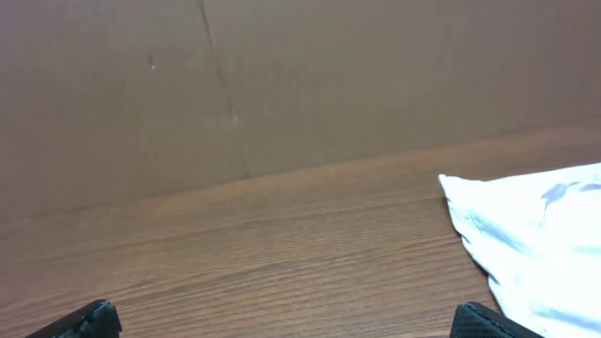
- how far ahead of the gripper tips is the cloth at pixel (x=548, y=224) along its axis
In cm, please. A rough figure will do. Digits only.
= 24
- is the cloth more right than the gripper fingers
Yes or no?
= yes
